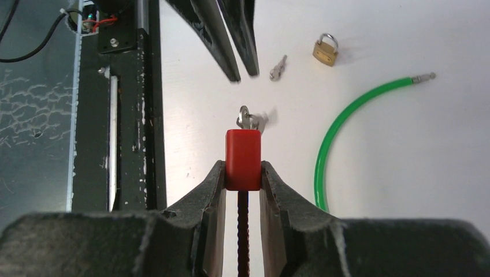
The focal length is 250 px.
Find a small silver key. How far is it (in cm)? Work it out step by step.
Pixel: (276, 72)
Endpoints: (272, 80), (282, 58)
Size in the image = sqrt((282 - 272)^2 + (80 - 58)^2) = 24 px
Actual size: about 4.0 cm
Distance = focal length * actual size / size in the image = 250 * 4.0 / 24 = 41.7 cm
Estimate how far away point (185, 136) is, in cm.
38.5
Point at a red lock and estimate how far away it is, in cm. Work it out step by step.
Pixel: (244, 167)
Endpoints: (243, 129), (243, 190)
Size in the image = 190 - 129 = 61 px
Actual size: about 3.0 cm
Distance = focal length * actual size / size in the image = 250 * 3.0 / 61 = 12.3 cm
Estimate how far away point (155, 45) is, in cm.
44.2
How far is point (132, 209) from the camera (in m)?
0.363
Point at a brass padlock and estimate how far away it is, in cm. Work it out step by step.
Pixel: (325, 52)
Endpoints: (315, 43), (337, 54)
Size in the image = sqrt((337 - 315)^2 + (54 - 43)^2) = 25 px
Actual size: about 3.7 cm
Distance = focal length * actual size / size in the image = 250 * 3.7 / 25 = 37.0 cm
